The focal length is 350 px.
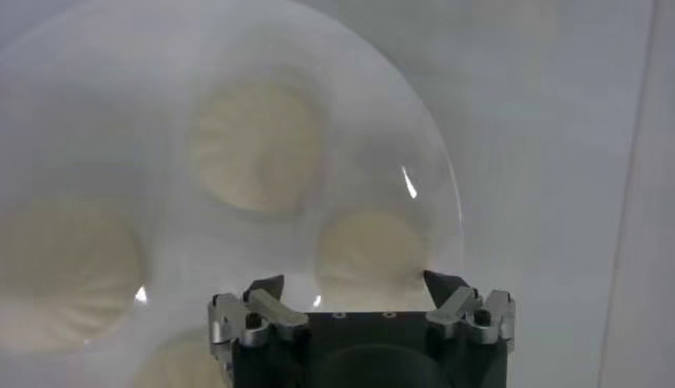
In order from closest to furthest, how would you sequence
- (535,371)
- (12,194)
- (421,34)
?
(12,194), (421,34), (535,371)

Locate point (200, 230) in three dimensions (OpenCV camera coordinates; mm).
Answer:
(-89, 19, 220)

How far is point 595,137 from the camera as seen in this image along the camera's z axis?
31.2cm

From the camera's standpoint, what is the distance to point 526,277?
0.984ft

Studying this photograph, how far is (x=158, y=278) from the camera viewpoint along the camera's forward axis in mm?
215

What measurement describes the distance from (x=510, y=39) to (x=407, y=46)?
9.4 cm

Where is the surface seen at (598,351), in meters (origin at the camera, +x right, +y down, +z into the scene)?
(0.248, 0.145, 0.330)

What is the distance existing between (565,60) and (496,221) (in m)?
0.153

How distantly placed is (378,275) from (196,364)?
135 millimetres

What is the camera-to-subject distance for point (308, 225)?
240 mm

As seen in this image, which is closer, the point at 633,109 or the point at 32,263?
the point at 32,263

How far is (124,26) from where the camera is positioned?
0.631 feet

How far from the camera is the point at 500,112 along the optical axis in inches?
11.09

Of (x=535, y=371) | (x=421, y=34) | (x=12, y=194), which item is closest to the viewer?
(x=12, y=194)

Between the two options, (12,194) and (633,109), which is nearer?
(12,194)

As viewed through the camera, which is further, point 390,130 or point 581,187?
point 581,187

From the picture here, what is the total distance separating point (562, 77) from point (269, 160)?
0.261 m

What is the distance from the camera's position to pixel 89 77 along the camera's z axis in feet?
0.630

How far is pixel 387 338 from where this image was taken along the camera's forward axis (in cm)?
14.8

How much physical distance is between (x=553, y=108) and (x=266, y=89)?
24.2cm

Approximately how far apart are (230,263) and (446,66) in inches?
8.41

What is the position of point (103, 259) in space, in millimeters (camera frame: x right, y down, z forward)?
(-141, 36, 205)

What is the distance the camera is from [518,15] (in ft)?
0.921
